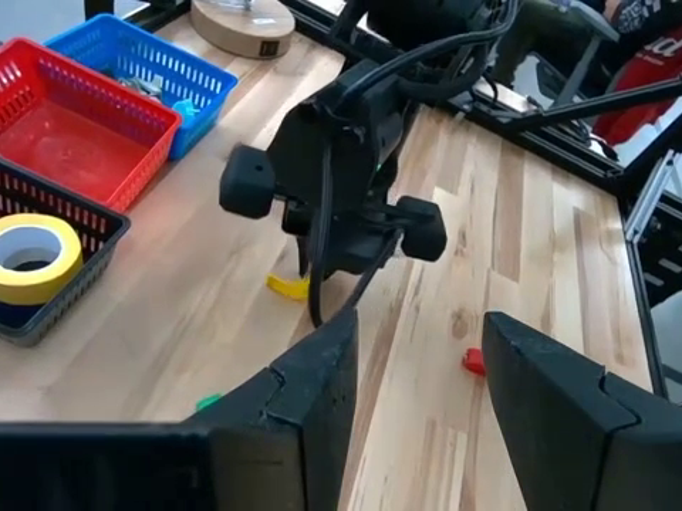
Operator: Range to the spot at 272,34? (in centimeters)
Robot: ~63 cm
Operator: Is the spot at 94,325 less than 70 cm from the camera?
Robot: Yes
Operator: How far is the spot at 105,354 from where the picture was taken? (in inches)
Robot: ~14 in
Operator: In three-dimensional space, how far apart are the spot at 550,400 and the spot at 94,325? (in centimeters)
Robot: ~36 cm
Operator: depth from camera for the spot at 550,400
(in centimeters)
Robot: ~7 cm
